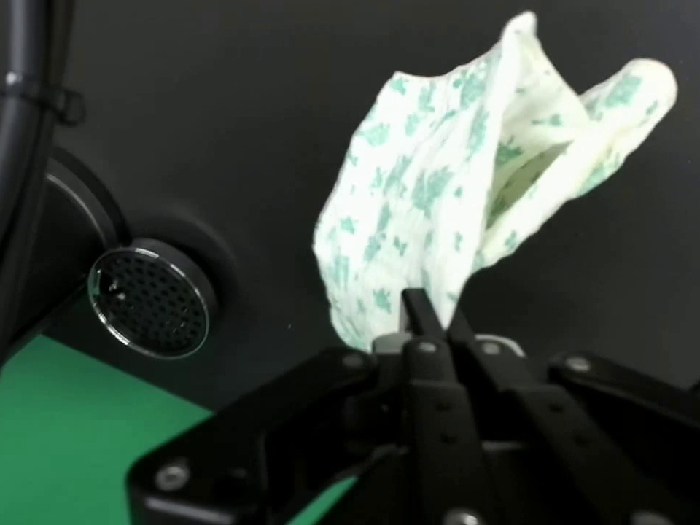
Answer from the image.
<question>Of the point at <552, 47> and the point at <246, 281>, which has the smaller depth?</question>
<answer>The point at <552, 47> is nearer.</answer>
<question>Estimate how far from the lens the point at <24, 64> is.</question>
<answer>9.7 cm, roughly.</answer>
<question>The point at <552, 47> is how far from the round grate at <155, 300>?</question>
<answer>Straight line: 28.0 cm.</answer>
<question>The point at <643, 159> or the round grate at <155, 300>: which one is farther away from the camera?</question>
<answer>The round grate at <155, 300>, by depth.</answer>
